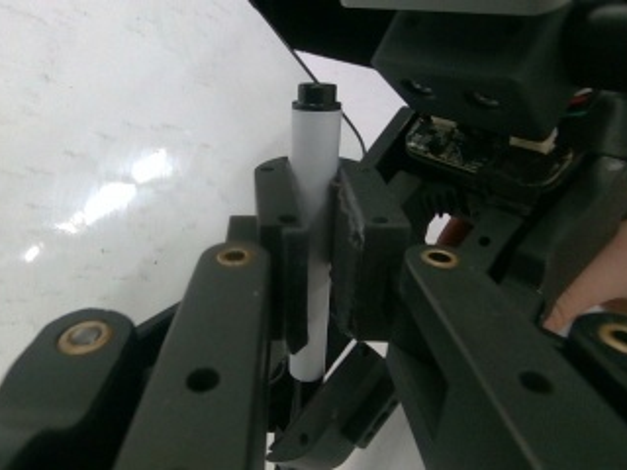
- What distance is the point at (592,237) from the camera at?
A) 4.7 inches
B) 2.2 inches
- A
- Estimate the distance between the camera and the point at (30,24).
A) 3.9 inches
B) 7.8 inches
- B
- Give the depth of the marker at (312,187) relative to the camera.
A) 2.3 inches
B) 4.1 inches
- B
- which is deeper the point at (571,34) or the point at (128,257)
A) the point at (128,257)
B) the point at (571,34)
- A
- From where the camera is, is the point at (316,61) the more distant one compared to the point at (520,36)?
A) Yes
B) No
- A
- How far does the camera sit from the point at (318,112)?
A) 3.9 inches
B) 2.3 inches
C) 6.7 inches
- A
- So how far is the point at (316,61) from the point at (592,237)?
A) 1.9 inches
B) 16.8 inches
C) 4.0 inches
D) 8.2 inches
- B
